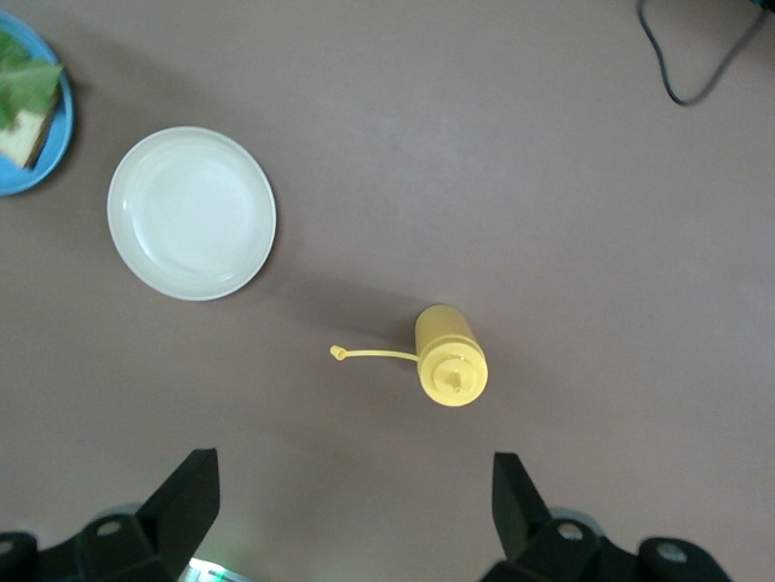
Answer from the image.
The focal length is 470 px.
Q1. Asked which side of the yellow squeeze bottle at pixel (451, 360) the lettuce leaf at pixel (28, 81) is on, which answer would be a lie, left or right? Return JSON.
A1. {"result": "right"}

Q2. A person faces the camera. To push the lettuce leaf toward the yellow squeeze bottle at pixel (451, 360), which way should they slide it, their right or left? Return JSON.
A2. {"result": "left"}

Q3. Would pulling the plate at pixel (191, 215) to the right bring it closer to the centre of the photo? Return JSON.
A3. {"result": "yes"}

